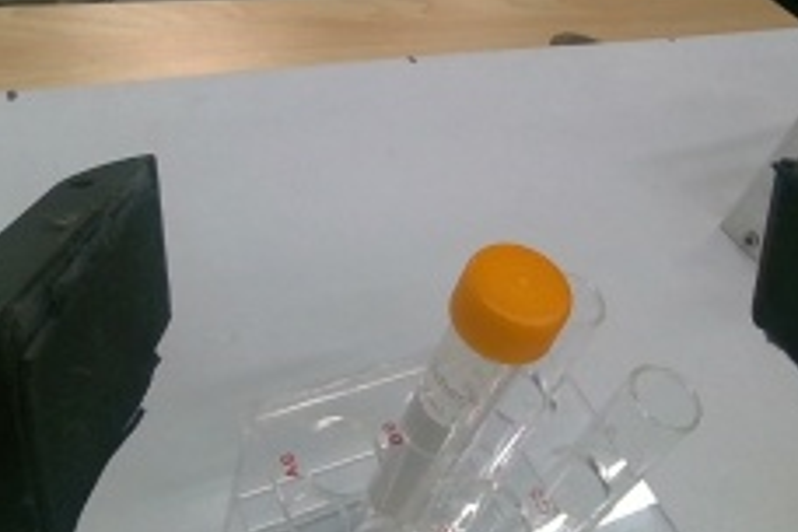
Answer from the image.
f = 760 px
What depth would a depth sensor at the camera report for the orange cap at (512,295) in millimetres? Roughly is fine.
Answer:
136 mm
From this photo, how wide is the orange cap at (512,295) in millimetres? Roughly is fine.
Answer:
20 mm
